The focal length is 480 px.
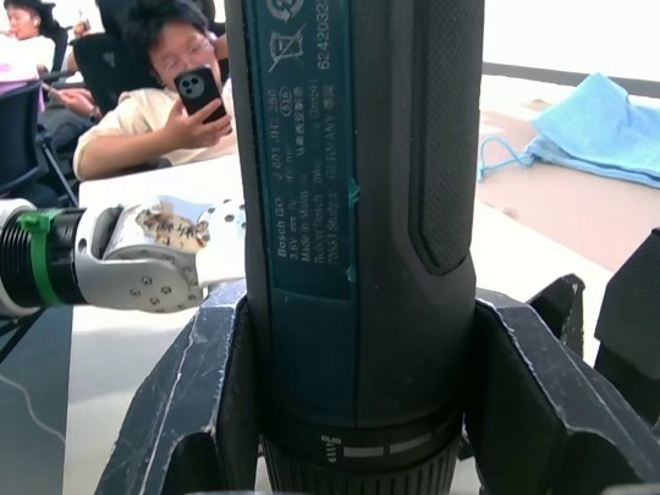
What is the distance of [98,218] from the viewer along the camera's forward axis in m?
0.258

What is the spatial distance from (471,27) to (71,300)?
271mm

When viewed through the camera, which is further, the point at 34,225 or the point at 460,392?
the point at 34,225

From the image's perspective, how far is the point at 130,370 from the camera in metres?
0.301

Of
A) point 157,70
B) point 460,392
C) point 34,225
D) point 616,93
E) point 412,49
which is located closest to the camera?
point 412,49

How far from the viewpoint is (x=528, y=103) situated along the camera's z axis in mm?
834

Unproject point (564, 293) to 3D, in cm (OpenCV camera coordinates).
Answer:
(6.2, 1.2, 12.8)

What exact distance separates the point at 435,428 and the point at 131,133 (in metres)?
1.064

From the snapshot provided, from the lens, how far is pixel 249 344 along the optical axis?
77 mm

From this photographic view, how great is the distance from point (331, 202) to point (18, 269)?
252 mm

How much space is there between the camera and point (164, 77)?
1.082 metres

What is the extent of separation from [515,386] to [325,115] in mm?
44

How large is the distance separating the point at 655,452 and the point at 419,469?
3.5 cm

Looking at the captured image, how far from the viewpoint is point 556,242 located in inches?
15.84

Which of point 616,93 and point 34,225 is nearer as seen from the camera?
point 34,225

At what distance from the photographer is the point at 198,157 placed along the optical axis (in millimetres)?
964

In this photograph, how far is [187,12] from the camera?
105.7 centimetres

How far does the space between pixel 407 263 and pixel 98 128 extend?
1096 millimetres

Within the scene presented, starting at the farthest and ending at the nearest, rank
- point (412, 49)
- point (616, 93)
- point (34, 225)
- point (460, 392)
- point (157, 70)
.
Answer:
point (157, 70)
point (616, 93)
point (34, 225)
point (460, 392)
point (412, 49)

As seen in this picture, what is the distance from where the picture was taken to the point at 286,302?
0.227ft

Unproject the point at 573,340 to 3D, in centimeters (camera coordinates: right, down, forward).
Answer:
(6.8, 2.6, 13.5)

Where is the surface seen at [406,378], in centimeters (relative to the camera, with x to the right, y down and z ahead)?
(1.1, 1.9, 7.1)
